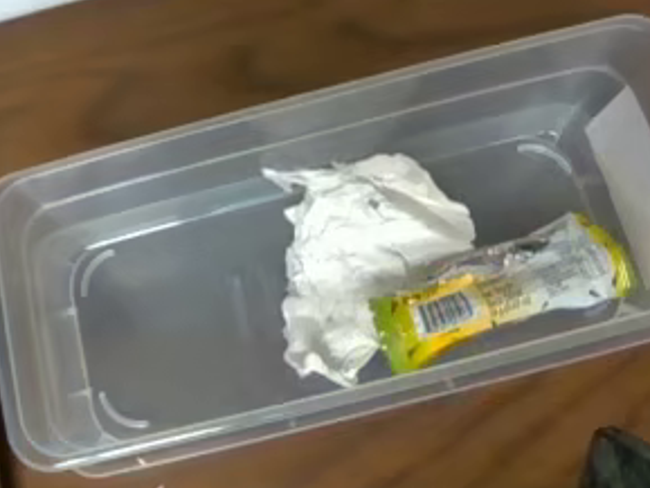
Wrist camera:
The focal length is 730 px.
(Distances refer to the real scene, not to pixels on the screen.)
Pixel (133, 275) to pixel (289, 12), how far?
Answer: Roughly 0.193 m.
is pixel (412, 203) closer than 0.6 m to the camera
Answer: Yes
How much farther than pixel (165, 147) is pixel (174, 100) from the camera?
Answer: About 0.106 m.
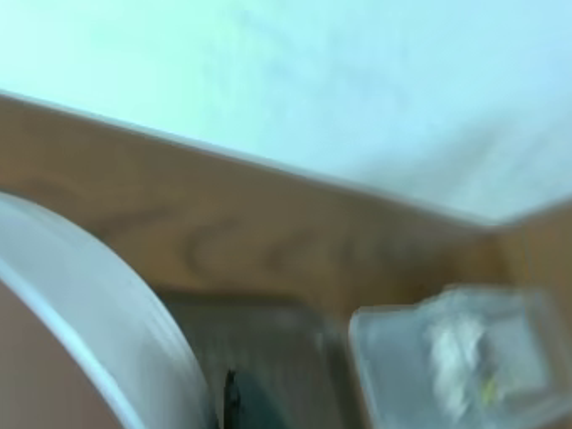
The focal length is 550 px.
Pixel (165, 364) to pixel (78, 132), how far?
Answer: Roughly 0.336 m.
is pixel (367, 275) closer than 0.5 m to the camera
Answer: No
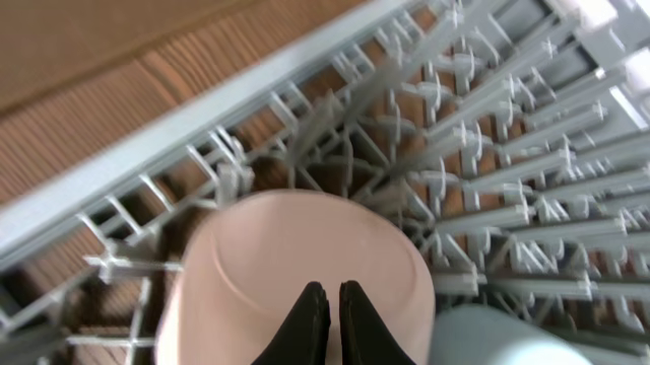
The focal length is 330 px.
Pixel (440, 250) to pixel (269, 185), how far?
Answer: Roughly 0.133 m.
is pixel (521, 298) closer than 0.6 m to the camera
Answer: Yes
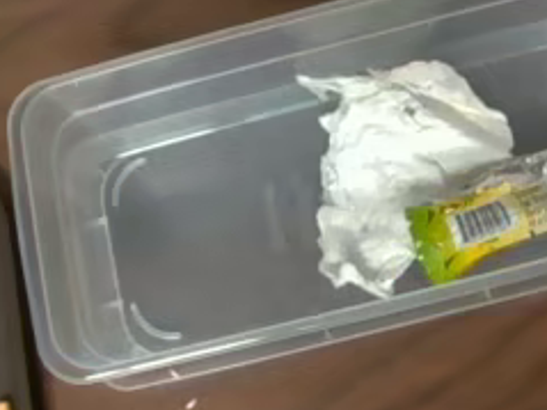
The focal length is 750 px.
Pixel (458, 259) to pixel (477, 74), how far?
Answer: Roughly 0.113 m.
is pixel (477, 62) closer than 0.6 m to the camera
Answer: Yes
